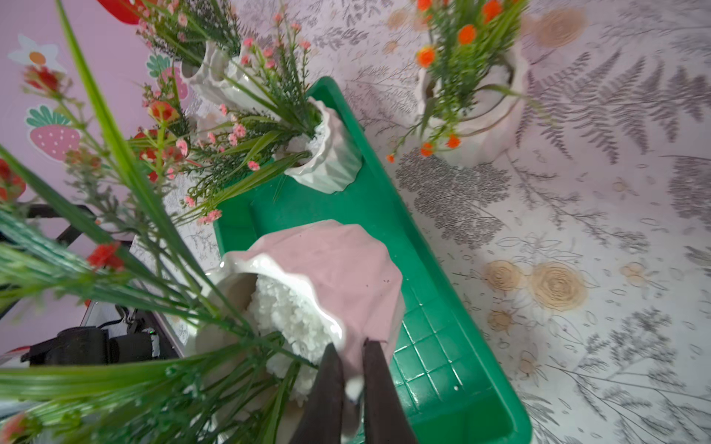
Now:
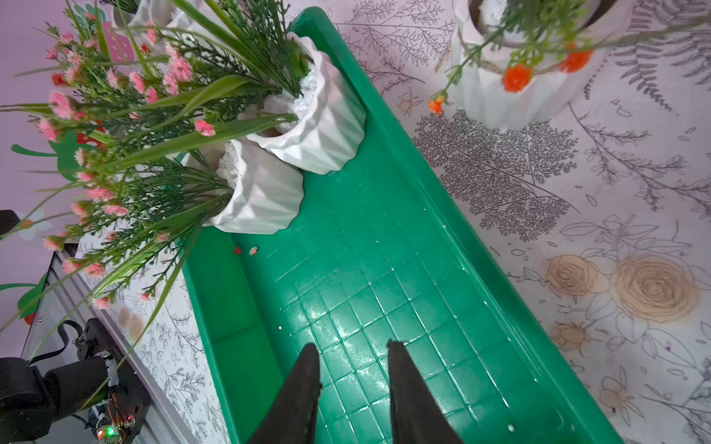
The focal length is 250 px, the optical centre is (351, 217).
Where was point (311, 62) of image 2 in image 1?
[322, 116]
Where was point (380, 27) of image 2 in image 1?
[377, 85]
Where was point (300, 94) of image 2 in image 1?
[314, 137]
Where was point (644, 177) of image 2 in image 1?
[553, 206]
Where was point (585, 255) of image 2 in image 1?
[512, 261]
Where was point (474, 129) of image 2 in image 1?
[440, 165]
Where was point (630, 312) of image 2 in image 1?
[541, 303]
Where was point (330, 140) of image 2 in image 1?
[334, 170]
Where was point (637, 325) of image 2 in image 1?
[545, 313]
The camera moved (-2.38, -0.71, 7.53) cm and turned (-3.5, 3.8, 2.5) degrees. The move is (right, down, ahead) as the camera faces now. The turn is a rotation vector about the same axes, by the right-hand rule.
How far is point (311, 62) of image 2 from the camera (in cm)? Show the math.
In image 1: (322, 116)
Lens distortion: small, but non-square pixels can throw off triangulation
Depth ≈ 20.3 cm
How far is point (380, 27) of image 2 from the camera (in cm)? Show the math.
In image 1: (377, 85)
Lens distortion: small, but non-square pixels can throw off triangulation
Depth ≈ 25.5 cm
